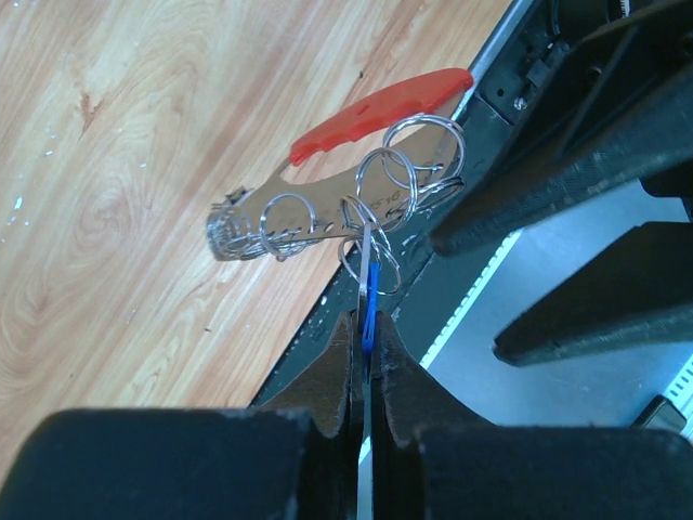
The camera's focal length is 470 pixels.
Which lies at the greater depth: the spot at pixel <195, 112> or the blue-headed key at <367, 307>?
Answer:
spot at pixel <195, 112>
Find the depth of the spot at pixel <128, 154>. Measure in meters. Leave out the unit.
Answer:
0.316
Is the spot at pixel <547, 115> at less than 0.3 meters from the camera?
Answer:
Yes.
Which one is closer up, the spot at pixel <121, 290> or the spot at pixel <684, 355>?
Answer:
spot at pixel <121, 290>
